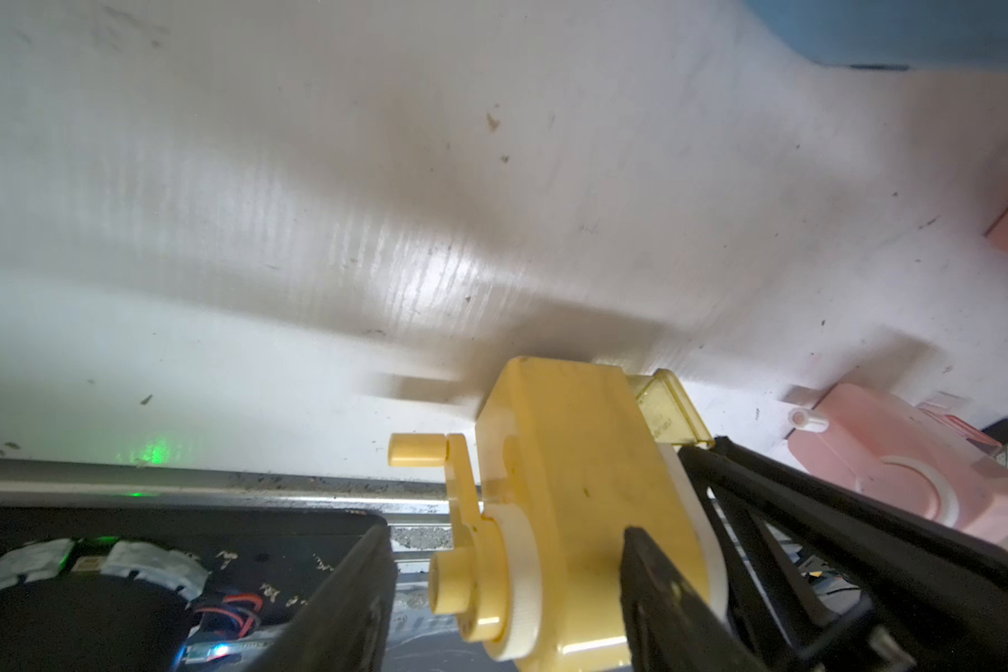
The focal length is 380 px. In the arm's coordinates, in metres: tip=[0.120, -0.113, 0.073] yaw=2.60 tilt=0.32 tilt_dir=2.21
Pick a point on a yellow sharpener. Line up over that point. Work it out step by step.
Yellow sharpener: at (577, 494)
Spot straight below the gripper: (508, 547)
Error right in the picture ≈ 0.022 m
Error up in the picture ≈ 0.003 m
Picture right, in the arm's axes = (cos(yaw), sin(yaw)) = (cos(2.60), sin(2.60)) = (-0.857, 0.516)
Picture up, in the arm's axes = (-sin(yaw), cos(yaw)) = (-0.516, -0.857)
Move = error right · picture right + error up · picture up = 0.022 · (-0.857, 0.516) + 0.003 · (-0.516, -0.857) = (-0.020, 0.009) m
Target = tip + move = (0.120, -0.113) + (-0.020, 0.009) = (0.100, -0.104) m
Distance to move = √((-0.020)² + 0.009²) = 0.022 m
Lined up to begin with (within 0.02 m)? 0.022 ≥ 0.02, so no
